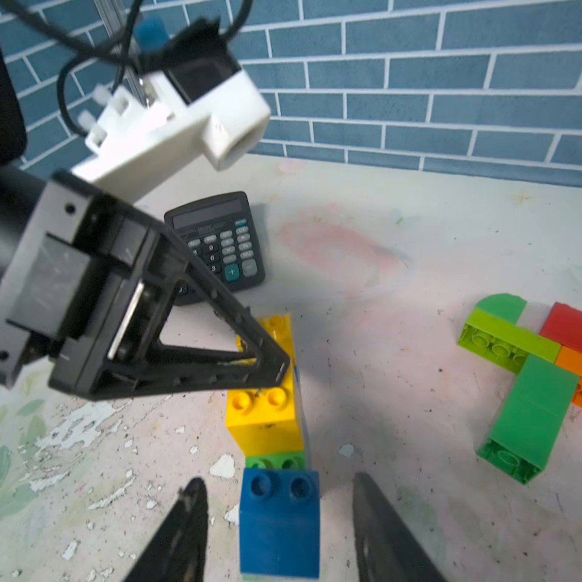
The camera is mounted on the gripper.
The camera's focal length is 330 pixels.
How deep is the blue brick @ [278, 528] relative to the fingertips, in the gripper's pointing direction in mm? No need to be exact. 15
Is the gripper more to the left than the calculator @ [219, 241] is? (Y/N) N
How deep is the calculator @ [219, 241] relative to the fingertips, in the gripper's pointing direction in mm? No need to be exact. 354
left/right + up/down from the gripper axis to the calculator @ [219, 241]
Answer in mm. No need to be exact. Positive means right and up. [-72, -39]
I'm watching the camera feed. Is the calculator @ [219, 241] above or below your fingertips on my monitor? above
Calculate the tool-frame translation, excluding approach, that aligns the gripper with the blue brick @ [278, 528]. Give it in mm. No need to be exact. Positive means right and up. [+2, -43]
